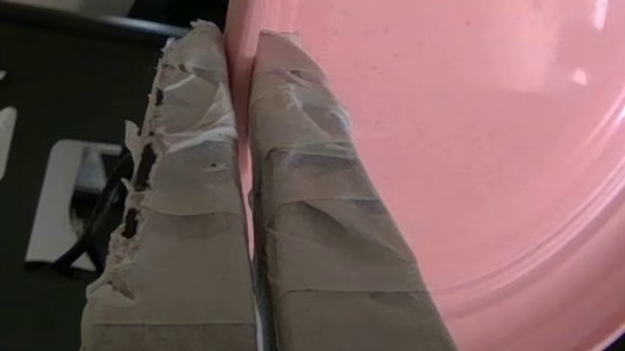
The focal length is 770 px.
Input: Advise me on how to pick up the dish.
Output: Grip its rim and keep it level
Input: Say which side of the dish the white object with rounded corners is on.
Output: To the left of the dish
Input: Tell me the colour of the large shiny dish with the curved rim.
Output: The dish is pink.
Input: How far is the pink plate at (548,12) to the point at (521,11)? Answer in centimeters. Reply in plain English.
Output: My estimate is 1.0 centimeters.
